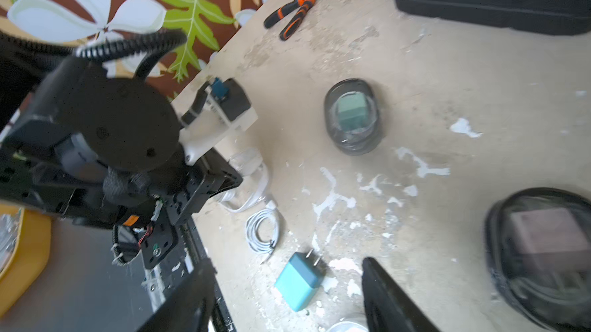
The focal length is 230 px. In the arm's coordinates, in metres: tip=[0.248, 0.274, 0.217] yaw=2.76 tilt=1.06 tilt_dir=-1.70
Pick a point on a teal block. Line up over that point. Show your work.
Teal block: pixel (350, 111)
Spot straight below the gripper: (363, 283)
Error right in the image ≈ 0.021 m, after correcting for the viewing angle (in raw pixels, the point is left of the landing spot)
Error up in the image ≈ 0.195 m
Image right, in the arm's axes = (cos(yaw), sin(yaw)) = (cos(2.76), sin(2.76)) = (-0.928, 0.372)
Image up, in the arm's axes = (-sin(yaw), cos(yaw)) = (-0.372, -0.928)
Move = error right × image right + error up × image up = 0.021 × (-0.928, 0.372) + 0.195 × (-0.372, -0.928) = (-0.092, -0.173) m
Goal = tip + move = (0.248, 0.274) + (-0.092, -0.173) = (0.156, 0.101) m
Distance to move = √((-0.092)² + (-0.173)²) = 0.196 m
Lined up before moving (within 0.02 m)? 0.196 ≥ 0.02, so no
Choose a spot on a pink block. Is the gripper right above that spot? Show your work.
Pink block: pixel (550, 242)
Spot straight below the gripper: (363, 283)
Error right in the image ≈ 0.160 m
Error up in the image ≈ 0.026 m
Image right, in the arm's axes = (cos(yaw), sin(yaw)) = (cos(2.76), sin(2.76)) = (-0.928, 0.372)
Image up, in the arm's axes = (-sin(yaw), cos(yaw)) = (-0.372, -0.928)
Move = error right × image right + error up × image up = 0.160 × (-0.928, 0.372) + 0.026 × (-0.372, -0.928) = (-0.158, 0.035) m
Goal = tip + move = (0.248, 0.274) + (-0.158, 0.035) = (0.090, 0.309) m
Distance to move = √((-0.158)² + 0.035²) = 0.162 m
Lined up (within 0.02 m)? 0.162 ≥ 0.02, so no
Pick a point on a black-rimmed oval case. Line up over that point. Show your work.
Black-rimmed oval case: pixel (355, 148)
Spot straight below the gripper: (363, 283)
Error right in the image ≈ 0.017 m, after correcting for the viewing angle (in raw pixels, the point is left of the landing spot)
Error up in the image ≈ 0.150 m
Image right, in the arm's axes = (cos(yaw), sin(yaw)) = (cos(2.76), sin(2.76)) = (-0.928, 0.372)
Image up, in the arm's axes = (-sin(yaw), cos(yaw)) = (-0.372, -0.928)
Move = error right × image right + error up × image up = 0.017 × (-0.928, 0.372) + 0.150 × (-0.372, -0.928) = (-0.072, -0.133) m
Goal = tip + move = (0.248, 0.274) + (-0.072, -0.133) = (0.176, 0.141) m
Distance to move = √((-0.072)² + (-0.133)²) = 0.151 m
Lined up before moving (within 0.02 m)? 0.151 ≥ 0.02, so no
